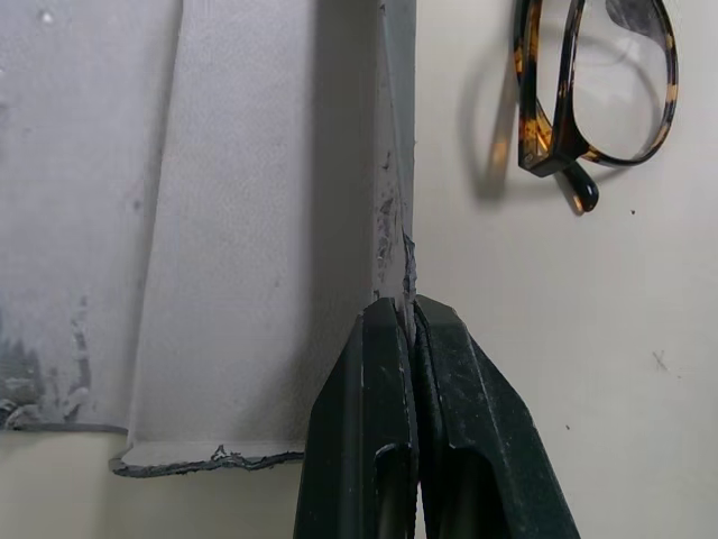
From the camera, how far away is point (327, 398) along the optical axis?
6.6 cm

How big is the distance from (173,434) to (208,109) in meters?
0.09

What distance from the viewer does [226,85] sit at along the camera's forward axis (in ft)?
0.40

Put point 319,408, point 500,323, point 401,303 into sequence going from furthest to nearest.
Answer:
1. point 500,323
2. point 401,303
3. point 319,408

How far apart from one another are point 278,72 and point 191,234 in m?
0.05

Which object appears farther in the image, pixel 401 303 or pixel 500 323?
pixel 500 323

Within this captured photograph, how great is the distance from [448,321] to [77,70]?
0.12 metres

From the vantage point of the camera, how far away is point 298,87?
123mm

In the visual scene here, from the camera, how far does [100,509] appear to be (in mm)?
101

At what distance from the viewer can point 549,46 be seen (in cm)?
12.8

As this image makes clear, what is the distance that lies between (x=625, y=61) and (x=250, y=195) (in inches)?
4.52

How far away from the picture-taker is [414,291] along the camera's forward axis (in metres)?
0.09

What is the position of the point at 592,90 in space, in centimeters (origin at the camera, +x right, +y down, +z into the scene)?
(6.7, -5.3, 12.6)

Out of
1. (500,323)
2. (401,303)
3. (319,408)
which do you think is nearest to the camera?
(319,408)

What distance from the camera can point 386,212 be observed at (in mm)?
110

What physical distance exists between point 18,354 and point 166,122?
0.07 metres

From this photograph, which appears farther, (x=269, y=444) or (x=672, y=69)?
(x=672, y=69)

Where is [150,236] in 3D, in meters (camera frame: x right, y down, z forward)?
(-0.054, -0.010, 0.115)

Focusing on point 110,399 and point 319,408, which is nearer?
point 319,408

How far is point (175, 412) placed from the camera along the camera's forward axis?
104mm

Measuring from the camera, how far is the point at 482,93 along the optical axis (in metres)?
0.13

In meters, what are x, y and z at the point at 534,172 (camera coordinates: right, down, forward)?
(0.047, -0.027, 0.117)

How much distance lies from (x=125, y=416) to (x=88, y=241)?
0.151 ft
